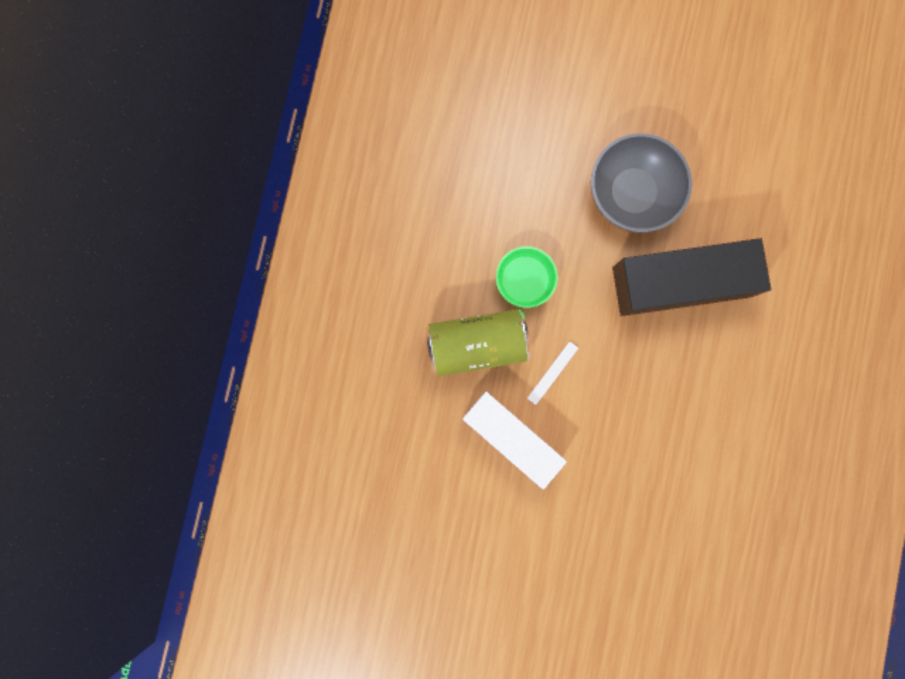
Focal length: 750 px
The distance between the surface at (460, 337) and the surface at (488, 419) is 0.11 metres.
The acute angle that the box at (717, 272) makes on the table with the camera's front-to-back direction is 84 degrees.
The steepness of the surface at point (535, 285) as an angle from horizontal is 0 degrees.
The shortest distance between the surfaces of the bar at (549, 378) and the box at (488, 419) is 0.03 metres.
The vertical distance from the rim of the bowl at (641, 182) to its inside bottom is 0.04 metres.
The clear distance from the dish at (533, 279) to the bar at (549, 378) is 0.06 metres.
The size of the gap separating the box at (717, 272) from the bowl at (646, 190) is 0.03 metres.
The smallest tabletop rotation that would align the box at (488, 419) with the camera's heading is 47 degrees.
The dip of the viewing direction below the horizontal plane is 85 degrees.
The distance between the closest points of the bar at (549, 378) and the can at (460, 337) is 0.04 metres.
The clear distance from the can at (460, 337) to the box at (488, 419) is 0.03 metres.
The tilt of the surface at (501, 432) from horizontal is 0 degrees.
